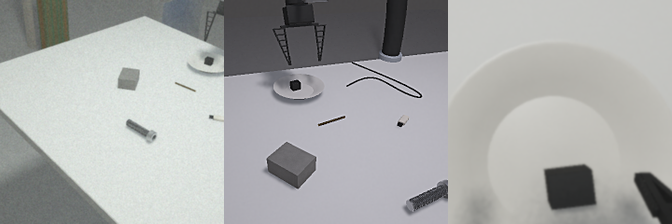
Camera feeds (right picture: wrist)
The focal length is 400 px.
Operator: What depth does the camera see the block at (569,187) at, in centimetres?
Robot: Roughly 22.9 centimetres.
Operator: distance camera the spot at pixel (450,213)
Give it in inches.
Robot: Roughly 9.0 inches.
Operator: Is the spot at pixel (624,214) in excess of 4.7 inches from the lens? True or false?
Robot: True.
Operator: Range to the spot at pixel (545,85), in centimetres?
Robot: Roughly 24.6 centimetres.
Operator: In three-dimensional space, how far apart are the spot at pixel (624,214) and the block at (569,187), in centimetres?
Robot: Roughly 4.4 centimetres.
